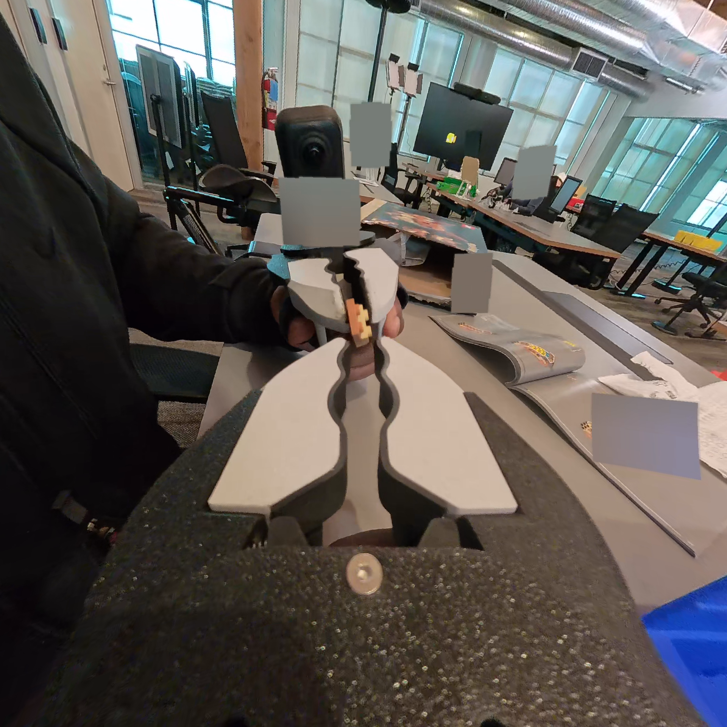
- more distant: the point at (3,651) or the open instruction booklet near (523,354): The open instruction booklet near (523,354).
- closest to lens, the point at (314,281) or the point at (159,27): The point at (314,281).
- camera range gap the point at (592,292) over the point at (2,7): 81 inches.
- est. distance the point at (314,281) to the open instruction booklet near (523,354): 11 inches.
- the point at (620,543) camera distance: 9 inches.
